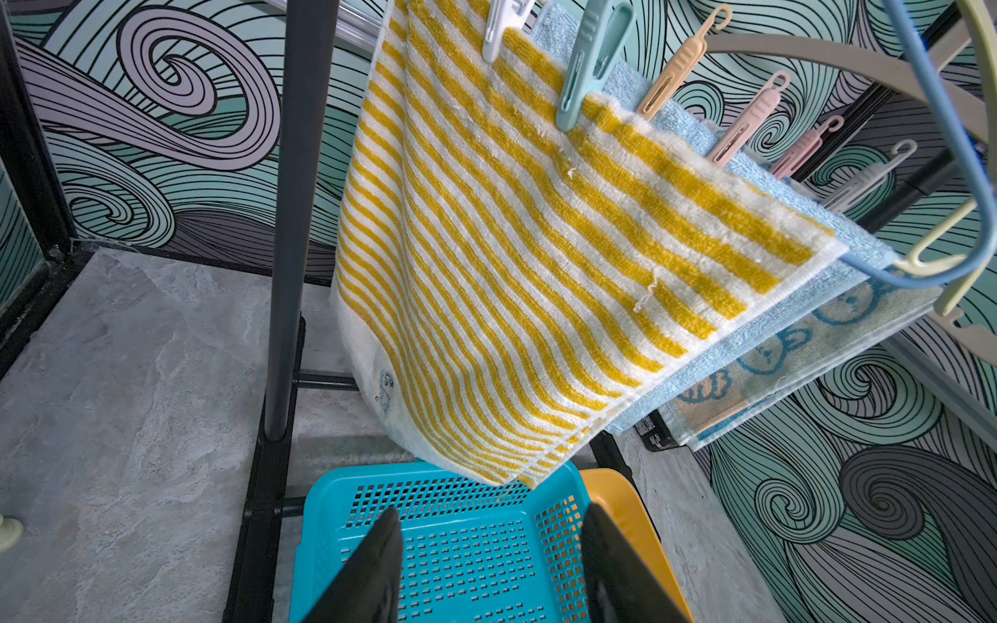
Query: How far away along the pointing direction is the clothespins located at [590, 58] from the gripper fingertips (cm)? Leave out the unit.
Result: 14.5
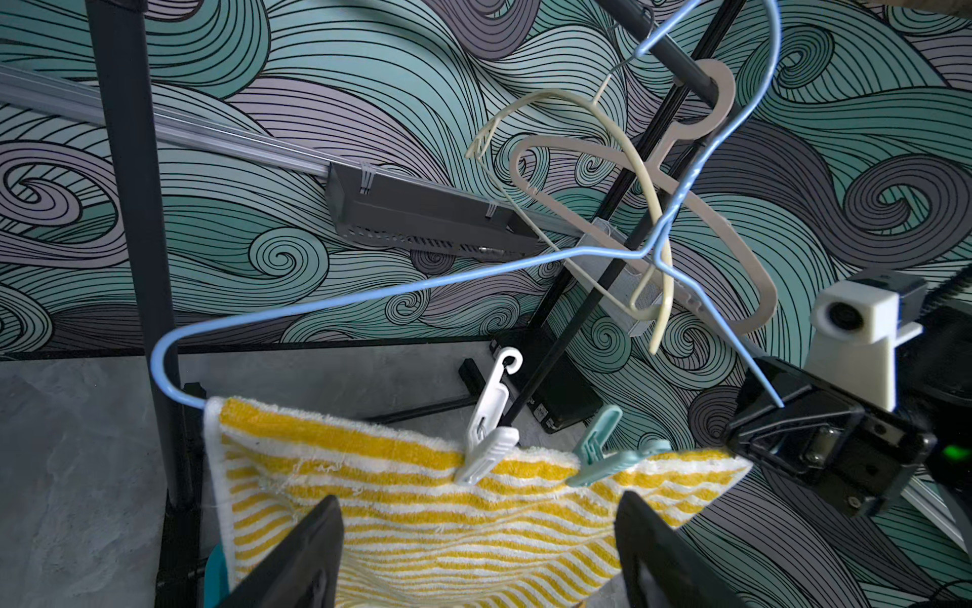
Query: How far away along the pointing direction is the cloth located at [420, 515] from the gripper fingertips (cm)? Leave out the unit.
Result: 5.2
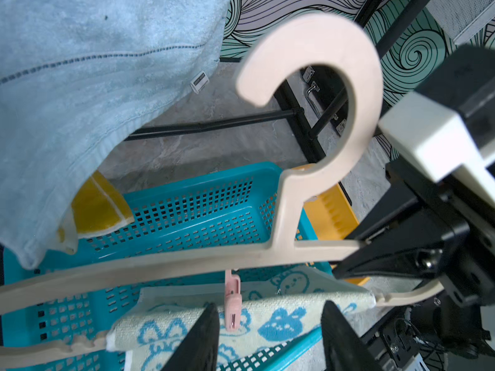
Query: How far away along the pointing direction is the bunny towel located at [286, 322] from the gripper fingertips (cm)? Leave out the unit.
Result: 6.5
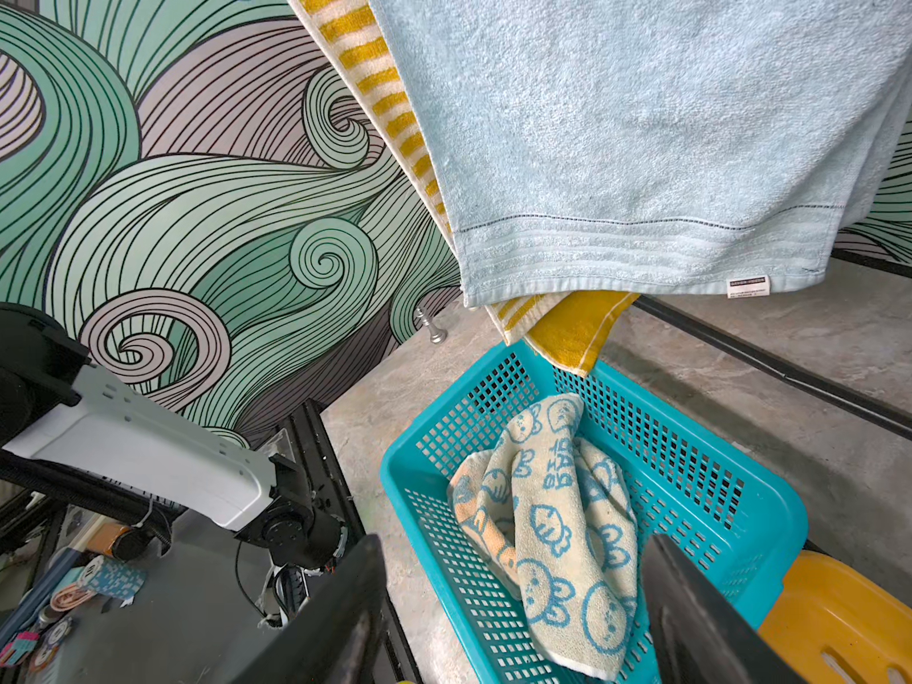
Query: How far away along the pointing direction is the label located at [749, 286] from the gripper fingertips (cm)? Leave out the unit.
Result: 23.7
